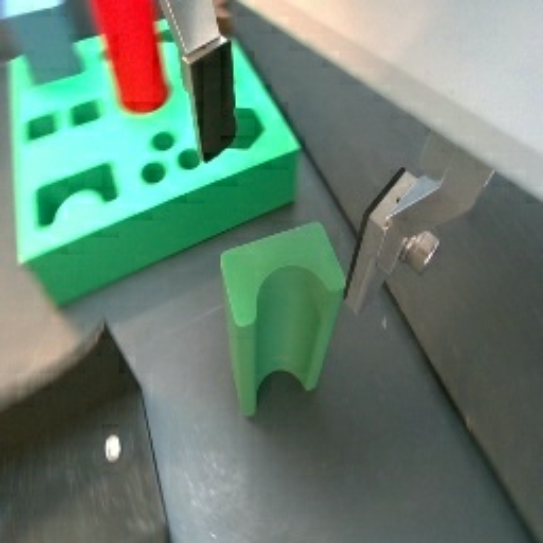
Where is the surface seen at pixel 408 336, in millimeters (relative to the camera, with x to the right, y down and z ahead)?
(116, 40, 268)

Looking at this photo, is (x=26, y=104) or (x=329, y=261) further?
(x=26, y=104)

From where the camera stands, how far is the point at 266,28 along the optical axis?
0.43 m

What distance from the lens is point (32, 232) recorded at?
0.24 metres

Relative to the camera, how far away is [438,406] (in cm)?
24.3

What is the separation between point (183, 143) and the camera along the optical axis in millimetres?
293

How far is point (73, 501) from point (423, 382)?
248 mm

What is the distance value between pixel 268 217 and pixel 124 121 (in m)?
0.15

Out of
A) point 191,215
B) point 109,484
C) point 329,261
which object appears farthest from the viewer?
point 191,215

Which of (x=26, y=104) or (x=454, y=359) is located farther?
(x=26, y=104)

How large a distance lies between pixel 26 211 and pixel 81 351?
0.412 feet

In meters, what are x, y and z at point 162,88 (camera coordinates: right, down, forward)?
(-0.098, -0.131, 0.312)

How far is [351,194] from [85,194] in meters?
0.23

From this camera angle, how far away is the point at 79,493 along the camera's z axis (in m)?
0.21

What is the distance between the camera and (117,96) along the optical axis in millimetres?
315

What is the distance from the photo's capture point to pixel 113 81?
0.996ft

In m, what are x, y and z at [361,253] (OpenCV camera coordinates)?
(0.035, -0.005, 0.119)

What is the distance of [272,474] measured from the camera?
0.22 meters

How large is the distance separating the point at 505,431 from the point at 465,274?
0.08 m

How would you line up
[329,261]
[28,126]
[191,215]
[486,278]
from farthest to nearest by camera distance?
[28,126], [191,215], [486,278], [329,261]

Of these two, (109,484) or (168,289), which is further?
(168,289)

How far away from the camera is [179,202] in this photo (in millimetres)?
268

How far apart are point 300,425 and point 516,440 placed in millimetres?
138
